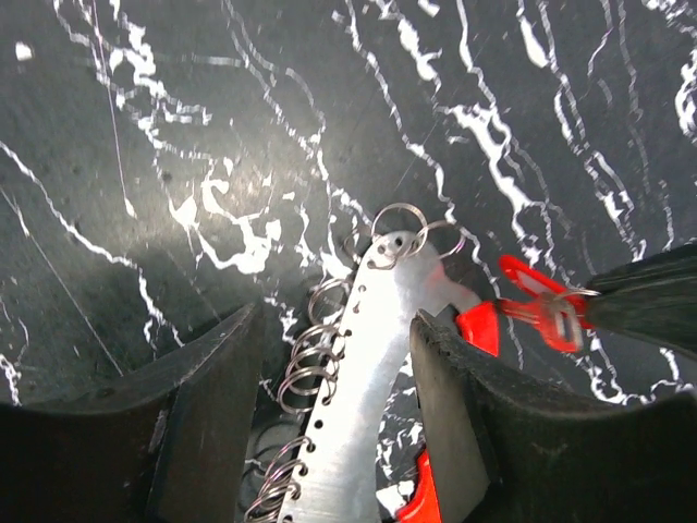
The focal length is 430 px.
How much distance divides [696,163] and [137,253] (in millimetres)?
328

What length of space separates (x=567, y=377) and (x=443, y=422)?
0.549 feet

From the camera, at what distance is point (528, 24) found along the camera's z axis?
0.220m

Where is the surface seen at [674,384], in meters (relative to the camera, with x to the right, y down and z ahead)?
(0.210, 0.075, 0.265)

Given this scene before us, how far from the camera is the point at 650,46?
0.253 meters

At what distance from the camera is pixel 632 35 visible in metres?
0.247

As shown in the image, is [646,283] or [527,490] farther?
[646,283]

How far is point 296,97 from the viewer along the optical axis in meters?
0.176

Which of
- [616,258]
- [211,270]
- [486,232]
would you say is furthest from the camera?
[616,258]

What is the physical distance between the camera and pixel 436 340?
0.361ft

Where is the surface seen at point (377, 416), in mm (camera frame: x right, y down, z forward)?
(16, 67, 189)

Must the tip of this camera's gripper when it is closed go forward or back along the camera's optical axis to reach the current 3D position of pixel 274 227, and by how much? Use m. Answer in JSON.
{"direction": "forward", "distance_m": 0.024}

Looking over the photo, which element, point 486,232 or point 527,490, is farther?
point 486,232

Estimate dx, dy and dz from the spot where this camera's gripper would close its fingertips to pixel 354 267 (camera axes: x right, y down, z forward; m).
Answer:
(0.008, -0.018, 0.037)

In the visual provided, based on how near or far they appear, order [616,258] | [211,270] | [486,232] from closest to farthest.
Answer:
1. [211,270]
2. [486,232]
3. [616,258]

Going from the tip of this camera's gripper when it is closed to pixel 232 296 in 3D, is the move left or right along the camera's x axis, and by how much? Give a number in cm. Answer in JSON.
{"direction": "left", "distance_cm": 4.1}

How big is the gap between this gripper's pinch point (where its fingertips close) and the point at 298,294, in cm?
3.3

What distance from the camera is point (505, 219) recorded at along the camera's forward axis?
0.707 ft

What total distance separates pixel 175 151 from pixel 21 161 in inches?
1.96

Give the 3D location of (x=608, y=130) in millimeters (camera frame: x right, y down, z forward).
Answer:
(153, -77, 241)

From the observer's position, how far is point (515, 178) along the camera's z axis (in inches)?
8.57

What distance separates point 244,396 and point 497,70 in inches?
7.66

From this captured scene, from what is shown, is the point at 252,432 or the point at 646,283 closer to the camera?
the point at 646,283

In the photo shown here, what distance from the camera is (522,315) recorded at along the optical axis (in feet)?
0.668

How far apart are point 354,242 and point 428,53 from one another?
0.096 meters

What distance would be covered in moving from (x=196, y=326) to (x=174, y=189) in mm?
53

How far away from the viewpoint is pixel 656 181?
0.842ft
